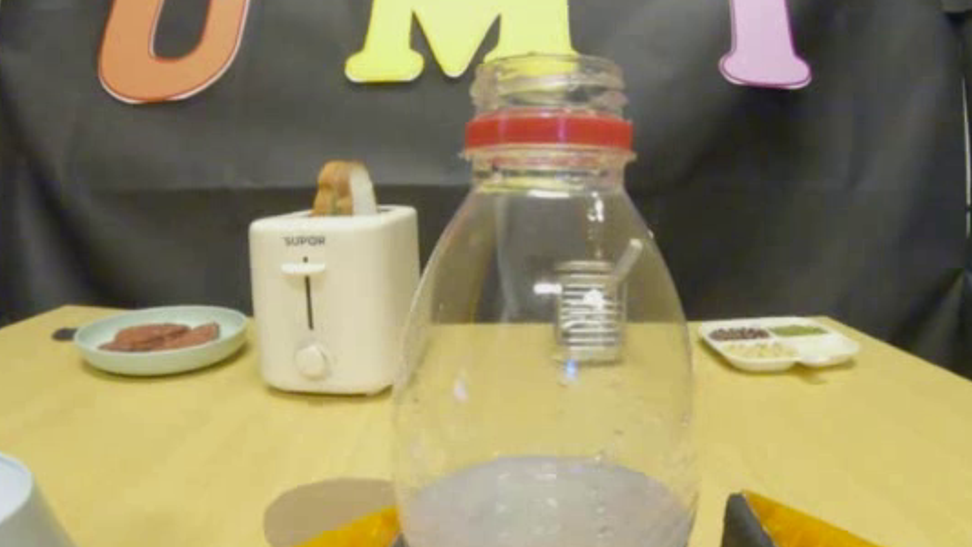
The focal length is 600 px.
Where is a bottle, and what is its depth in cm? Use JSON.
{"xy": [544, 392], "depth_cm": 9.7}
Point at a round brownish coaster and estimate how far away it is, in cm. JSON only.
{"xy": [332, 502], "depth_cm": 29.5}
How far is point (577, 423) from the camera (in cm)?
9.7
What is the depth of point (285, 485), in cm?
30.7
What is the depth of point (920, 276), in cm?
89.6
